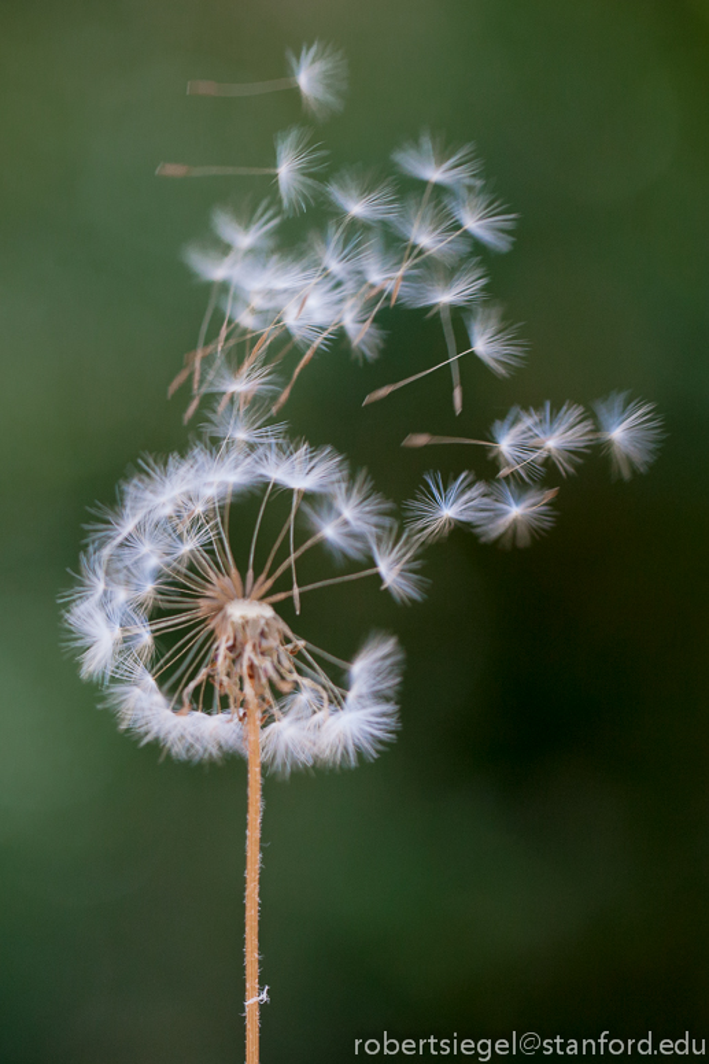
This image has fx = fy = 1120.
Give the depth of the floating dandelion seed at column 283, row 170 relative to the camera. 0.10 meters
is the surface at column 255, row 277 nearer to camera compared to the surface at column 58, row 307 yep
How far away does the surface at column 690, row 477 sit from the point where this was shot? 0.14 meters
How far is the surface at column 690, row 477 to the floating dandelion seed at column 283, row 170? 0.07 meters
